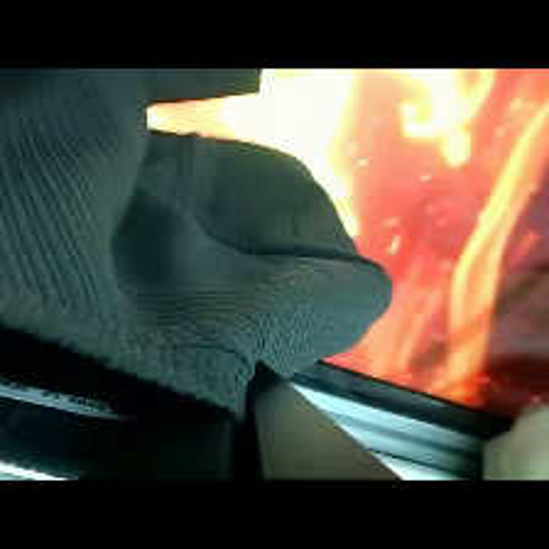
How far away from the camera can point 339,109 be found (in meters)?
0.45

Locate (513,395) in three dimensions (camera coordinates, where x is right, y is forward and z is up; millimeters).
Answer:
(261, 534, -86)

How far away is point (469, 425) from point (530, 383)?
7.1 centimetres

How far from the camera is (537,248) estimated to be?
0.50 metres

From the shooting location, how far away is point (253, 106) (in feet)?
1.42

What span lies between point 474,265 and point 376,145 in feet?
0.46

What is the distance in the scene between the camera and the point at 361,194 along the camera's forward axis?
465 millimetres

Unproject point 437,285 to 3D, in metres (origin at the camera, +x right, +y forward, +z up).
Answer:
(0.175, 0.495, 0.017)

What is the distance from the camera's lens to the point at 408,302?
19.49 inches

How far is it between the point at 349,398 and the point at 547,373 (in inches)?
7.69

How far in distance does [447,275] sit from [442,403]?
0.393 ft

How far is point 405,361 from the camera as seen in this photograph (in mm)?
508

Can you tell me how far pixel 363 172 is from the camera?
461 millimetres

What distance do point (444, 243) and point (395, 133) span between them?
0.343 ft

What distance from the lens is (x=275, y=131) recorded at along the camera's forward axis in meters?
0.44

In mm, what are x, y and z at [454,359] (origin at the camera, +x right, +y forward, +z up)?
(198, 515, -50)

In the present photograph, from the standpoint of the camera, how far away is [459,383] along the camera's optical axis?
523 mm

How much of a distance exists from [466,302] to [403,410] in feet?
0.37
